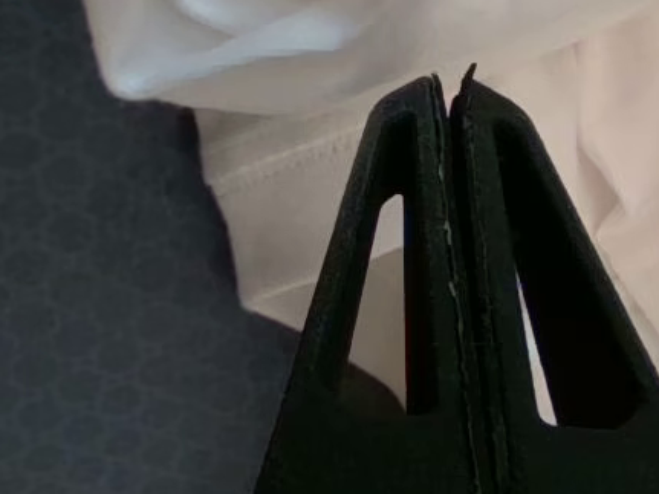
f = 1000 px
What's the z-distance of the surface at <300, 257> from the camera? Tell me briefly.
The estimated depth of the surface at <300, 257> from the camera is 0.163 metres.
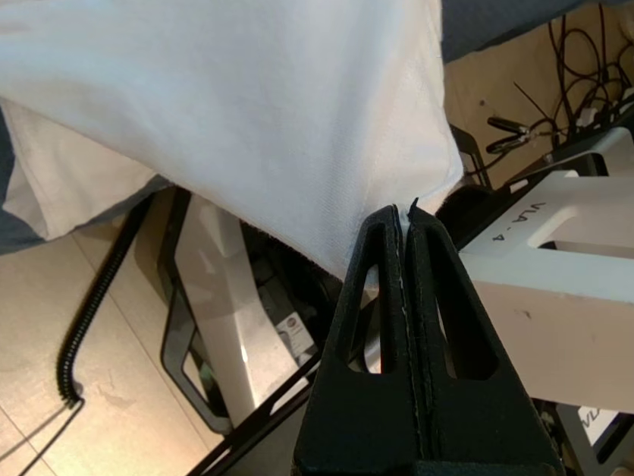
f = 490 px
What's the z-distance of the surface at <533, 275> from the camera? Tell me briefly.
The estimated depth of the surface at <533, 275> from the camera is 0.302 metres.
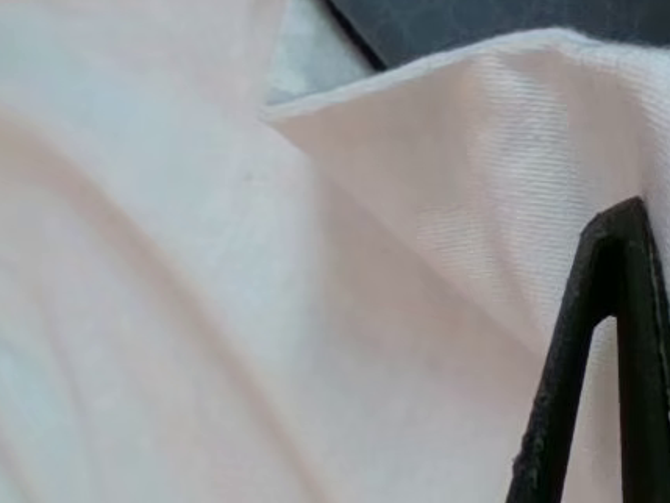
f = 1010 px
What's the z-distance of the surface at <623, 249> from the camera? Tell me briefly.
The estimated depth of the surface at <623, 249> from the camera is 0.111 metres.
